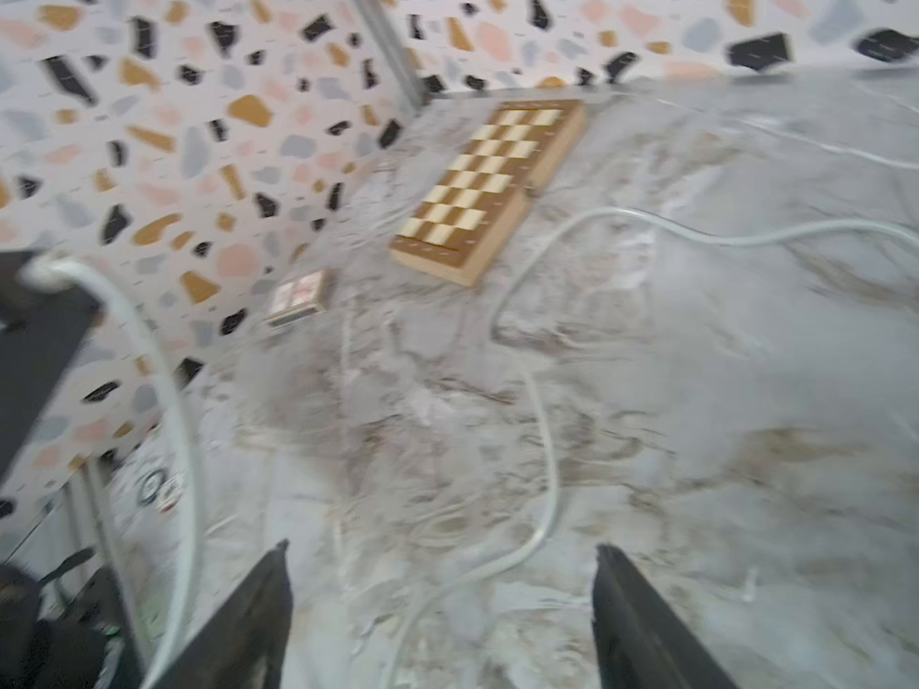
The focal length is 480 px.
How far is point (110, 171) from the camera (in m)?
0.606
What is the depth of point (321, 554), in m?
0.384
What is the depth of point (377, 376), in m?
0.474
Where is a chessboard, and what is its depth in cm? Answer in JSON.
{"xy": [474, 208], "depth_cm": 50.6}
